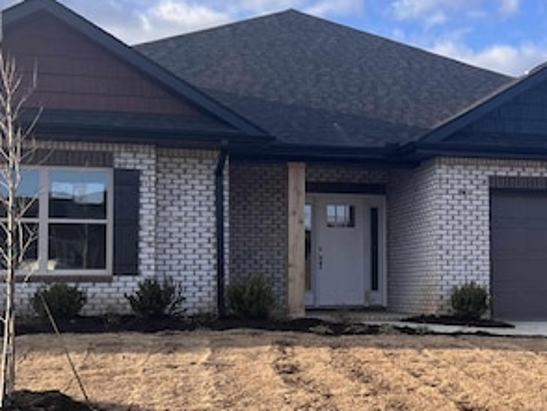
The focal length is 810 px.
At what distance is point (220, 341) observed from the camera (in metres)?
9.81

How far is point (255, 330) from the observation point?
10.9 metres

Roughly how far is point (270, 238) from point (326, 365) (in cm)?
694

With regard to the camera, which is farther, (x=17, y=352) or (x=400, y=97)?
(x=400, y=97)

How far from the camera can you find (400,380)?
24.8 feet

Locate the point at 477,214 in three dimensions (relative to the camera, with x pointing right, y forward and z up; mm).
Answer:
(3554, 13767, -158)

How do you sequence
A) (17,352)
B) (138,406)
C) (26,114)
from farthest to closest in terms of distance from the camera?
1. (26,114)
2. (17,352)
3. (138,406)

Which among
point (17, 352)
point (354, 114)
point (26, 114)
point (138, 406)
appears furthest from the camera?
point (354, 114)

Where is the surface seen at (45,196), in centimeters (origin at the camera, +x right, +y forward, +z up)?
(-342, 1288, 13)

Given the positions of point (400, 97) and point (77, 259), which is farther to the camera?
point (400, 97)

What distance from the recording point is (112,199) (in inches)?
511

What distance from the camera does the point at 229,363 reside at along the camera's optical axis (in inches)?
328

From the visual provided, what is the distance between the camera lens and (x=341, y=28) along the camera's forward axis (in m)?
20.6

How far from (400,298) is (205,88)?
221 inches

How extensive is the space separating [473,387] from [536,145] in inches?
301

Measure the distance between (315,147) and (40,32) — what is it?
4.65 metres

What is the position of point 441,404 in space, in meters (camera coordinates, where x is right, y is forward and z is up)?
(1.42, 6.63, -1.68)

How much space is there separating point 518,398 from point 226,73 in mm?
11667

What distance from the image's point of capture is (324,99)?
1633 centimetres

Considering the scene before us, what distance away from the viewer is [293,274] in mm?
13147

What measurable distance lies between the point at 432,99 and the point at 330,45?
3.51 m

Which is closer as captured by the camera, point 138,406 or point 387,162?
point 138,406

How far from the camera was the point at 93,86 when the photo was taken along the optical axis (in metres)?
13.0
